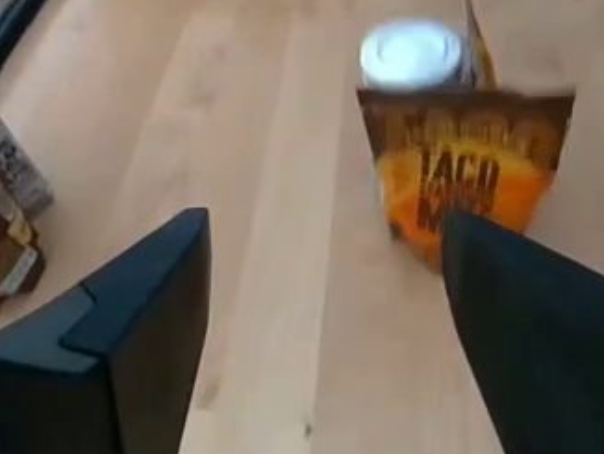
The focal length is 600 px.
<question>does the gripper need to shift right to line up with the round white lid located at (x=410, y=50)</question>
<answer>Yes</answer>
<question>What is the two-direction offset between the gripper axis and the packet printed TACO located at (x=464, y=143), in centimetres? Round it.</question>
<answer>Right by 7 centimetres, down by 3 centimetres</answer>
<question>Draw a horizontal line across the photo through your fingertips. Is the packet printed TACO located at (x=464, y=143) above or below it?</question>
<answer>Above</answer>
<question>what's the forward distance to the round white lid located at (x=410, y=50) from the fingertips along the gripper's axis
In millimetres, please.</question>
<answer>Around 167 millimetres</answer>
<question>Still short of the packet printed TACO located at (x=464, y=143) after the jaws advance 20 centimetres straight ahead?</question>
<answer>No</answer>
